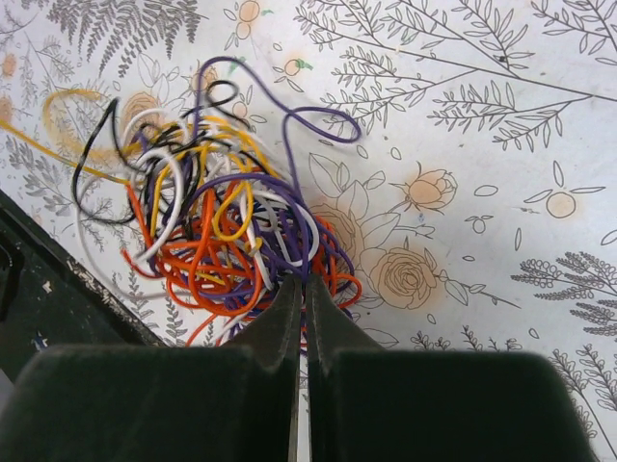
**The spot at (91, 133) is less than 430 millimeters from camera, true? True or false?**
True

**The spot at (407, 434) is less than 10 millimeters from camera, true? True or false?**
False

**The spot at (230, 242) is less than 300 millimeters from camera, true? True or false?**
True

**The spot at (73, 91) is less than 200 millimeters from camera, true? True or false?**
False

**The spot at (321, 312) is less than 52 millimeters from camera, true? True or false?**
False

